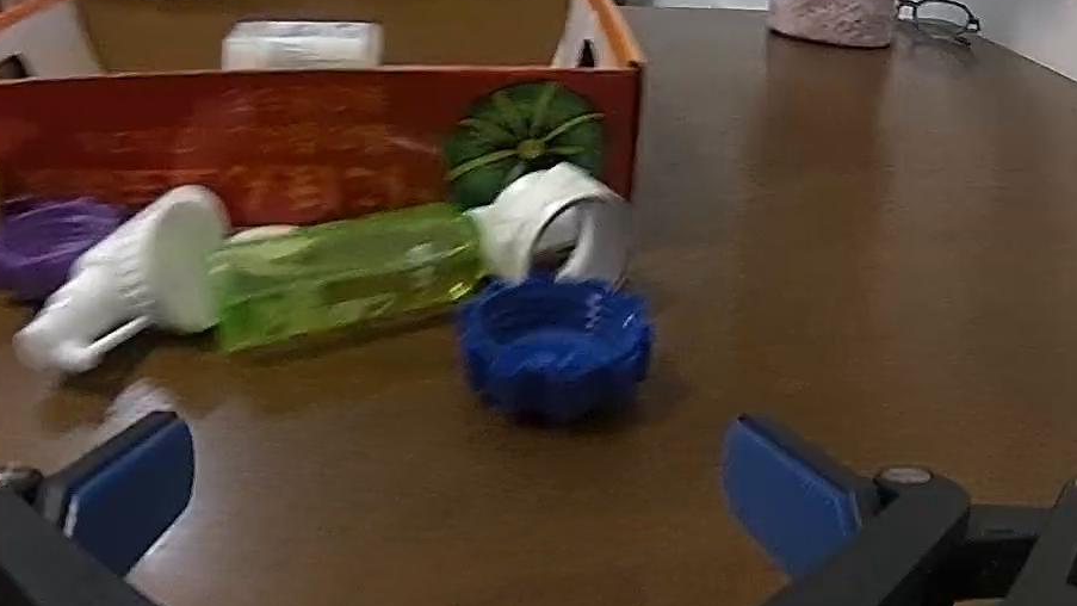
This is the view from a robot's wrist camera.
### If you trim the photo inward from its right edge, which gets cut off first, the green bottle at (341, 284) or the blue cap at (557, 344)?
Options: the green bottle | the blue cap
the blue cap

### If the green bottle at (341, 284) were exchanged with the blue cap at (557, 344), would the green bottle at (341, 284) have to travel leftward in the camera's view?
Options: yes | no
no

